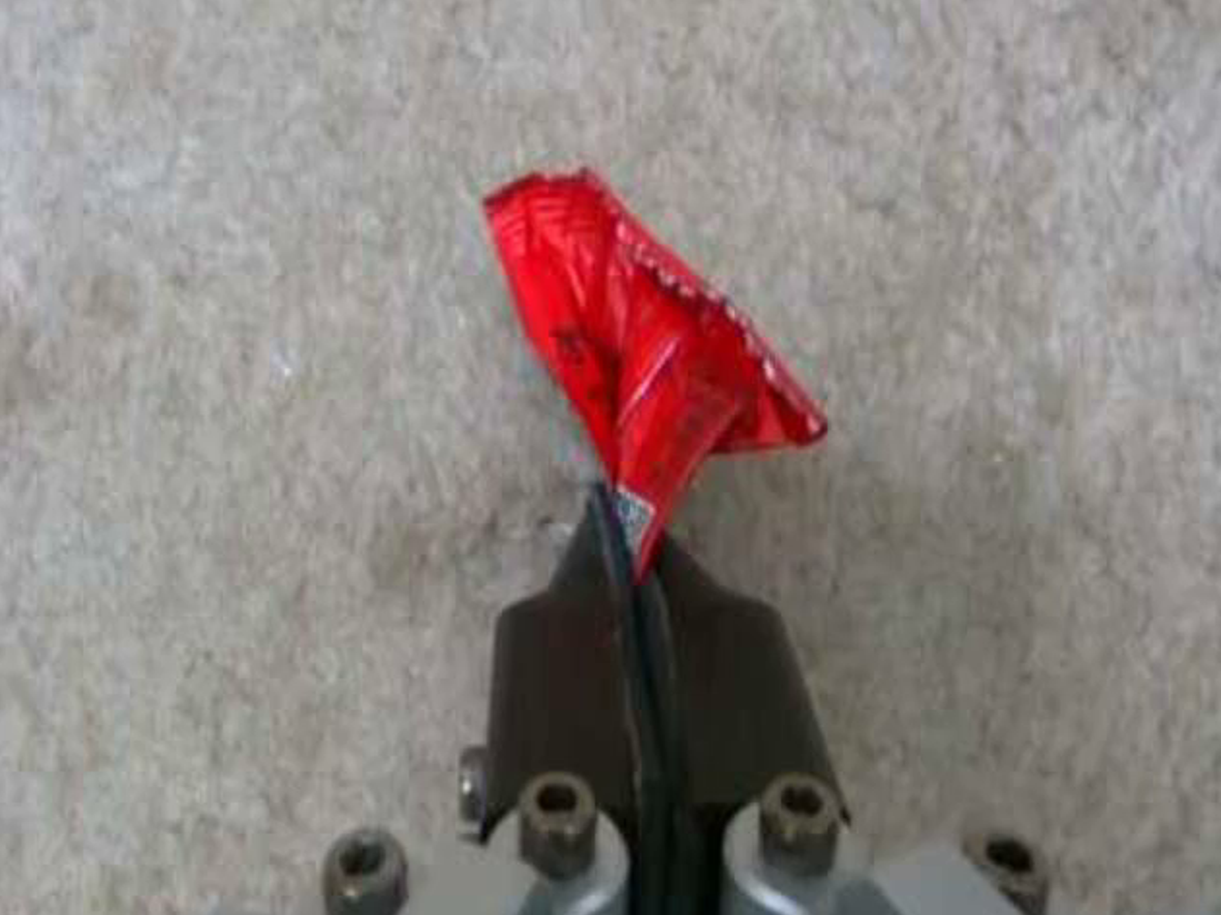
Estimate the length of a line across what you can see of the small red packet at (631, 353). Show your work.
Actual size ~ 2.4 cm
Edge pixels: (562, 385), (734, 308)
Size in the image = sqrt((734 - 562)**2 + (385 - 308)**2) = 188 px
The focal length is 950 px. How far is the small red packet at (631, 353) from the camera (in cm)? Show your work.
Depth = focal length * actual size / size in the image = 950 * 2.4 / 188 = 12.1 cm
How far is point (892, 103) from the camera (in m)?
0.135
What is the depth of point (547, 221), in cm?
12.5
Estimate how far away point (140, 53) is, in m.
0.148
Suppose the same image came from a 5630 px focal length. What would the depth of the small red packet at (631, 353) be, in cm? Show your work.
Depth = focal length * actual size / size in the image = 5630 * 2.4 / 188 = 71.9 cm
